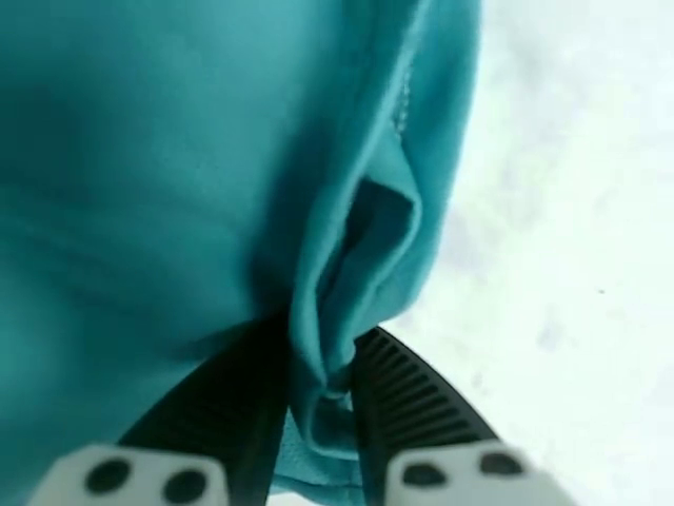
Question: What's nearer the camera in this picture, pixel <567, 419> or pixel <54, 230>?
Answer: Pixel <54, 230>.

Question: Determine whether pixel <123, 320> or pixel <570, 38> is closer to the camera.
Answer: Pixel <570, 38>.

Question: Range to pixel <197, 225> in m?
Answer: 0.105 m.

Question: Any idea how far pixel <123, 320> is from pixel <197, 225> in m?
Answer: 0.034 m.

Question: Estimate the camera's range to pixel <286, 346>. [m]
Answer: 0.115 m.

